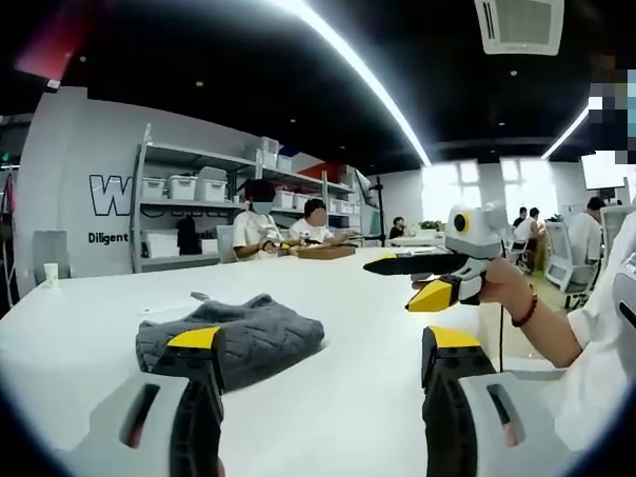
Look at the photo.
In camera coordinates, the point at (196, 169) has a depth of 2.498 metres.
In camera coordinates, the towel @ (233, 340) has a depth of 0.223 metres.
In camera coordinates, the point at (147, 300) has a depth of 0.452 metres.
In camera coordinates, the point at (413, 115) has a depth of 3.188 metres.
